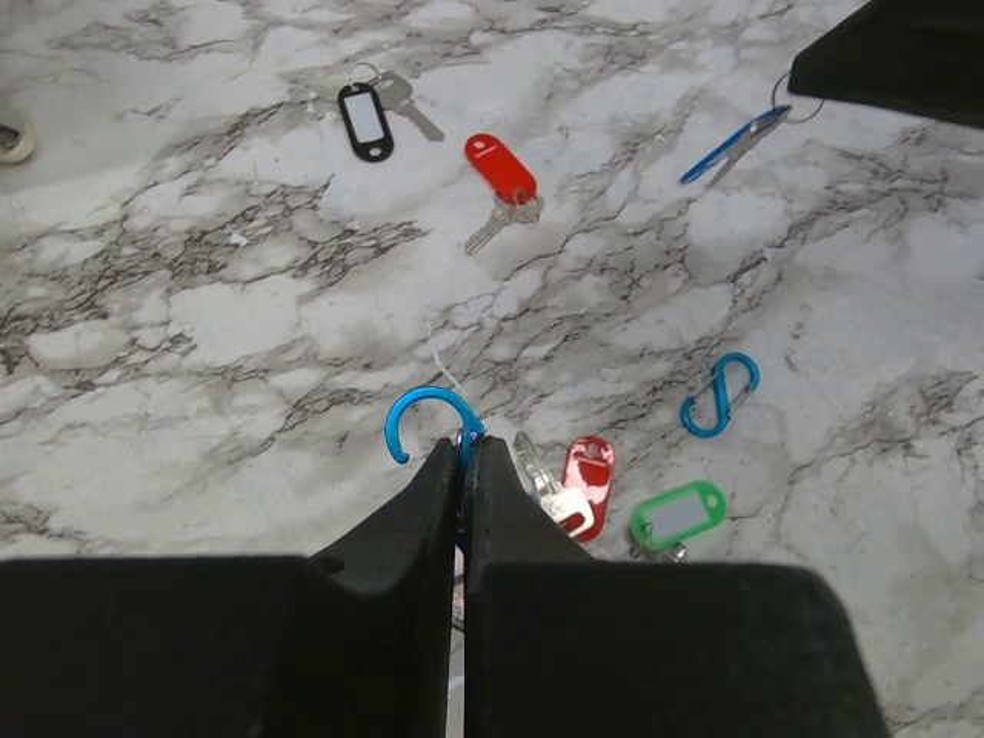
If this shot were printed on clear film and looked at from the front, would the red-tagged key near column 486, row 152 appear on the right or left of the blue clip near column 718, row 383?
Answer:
left
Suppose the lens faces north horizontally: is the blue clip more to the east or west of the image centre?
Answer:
east
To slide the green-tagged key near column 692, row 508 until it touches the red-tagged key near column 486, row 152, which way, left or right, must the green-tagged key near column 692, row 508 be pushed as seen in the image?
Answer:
left
